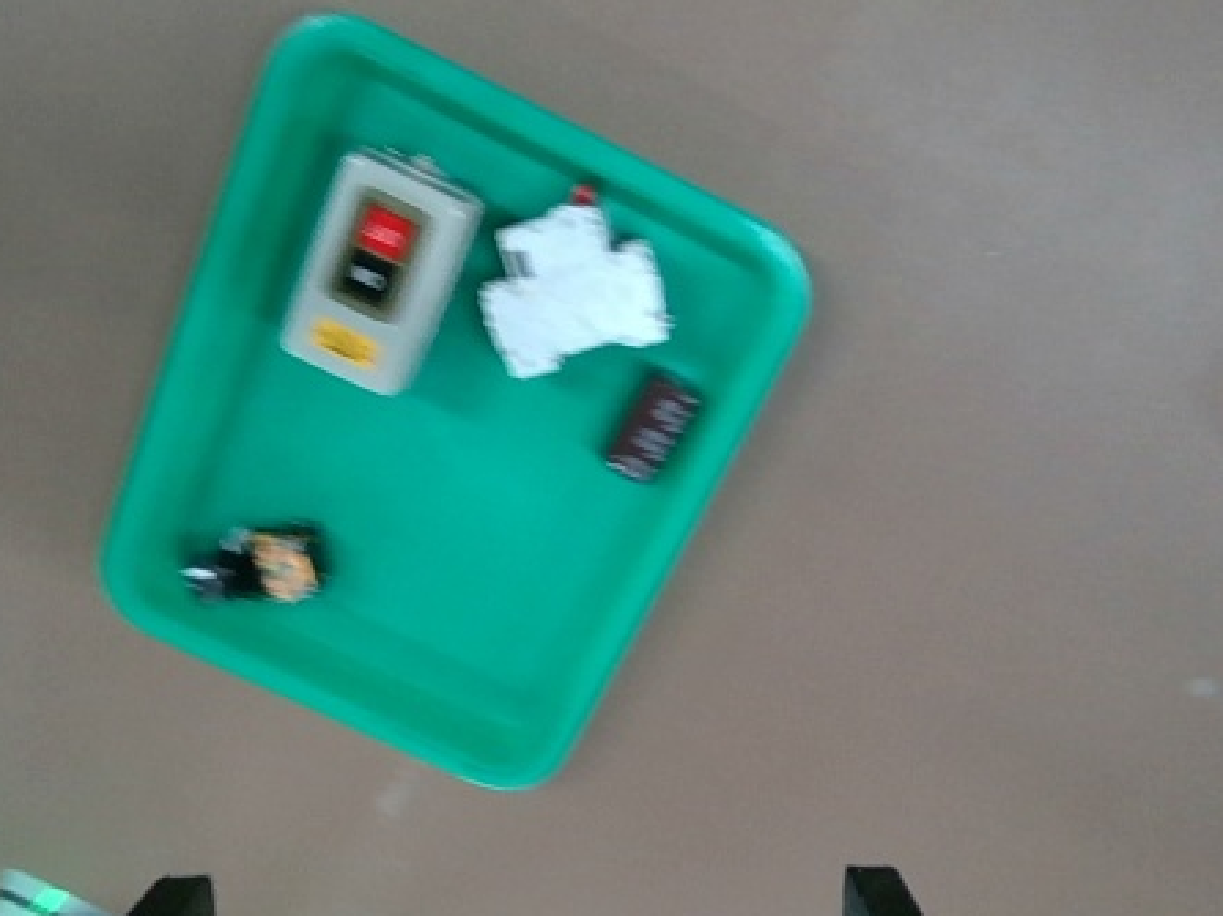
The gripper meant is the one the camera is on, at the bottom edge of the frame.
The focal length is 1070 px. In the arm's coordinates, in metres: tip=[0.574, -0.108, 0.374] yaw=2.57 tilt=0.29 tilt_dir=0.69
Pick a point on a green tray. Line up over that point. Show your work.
Green tray: pixel (500, 566)
Where the gripper would land: (648, 343)
Offset right in the image: about -0.079 m
Offset up in the image: about -0.120 m
Image right, in the arm's axes = (cos(yaw), sin(yaw)) = (cos(2.57), sin(2.57)) = (-0.841, 0.541)
Image up, in the arm's axes = (-sin(yaw), cos(yaw)) = (-0.541, -0.841)
Move = offset right * image right + offset up * image up = -0.079 * (-0.841, 0.541) + (-0.120) * (-0.541, -0.841) = (0.131, 0.058) m
Goal = tip + move = (0.574, -0.108) + (0.131, 0.058) = (0.705, -0.050) m
Length of the move = sqrt(0.131^2 + 0.058^2) = 0.143 m
Lined up before the move (within 0.02 m)? 0.143 >= 0.02, so no
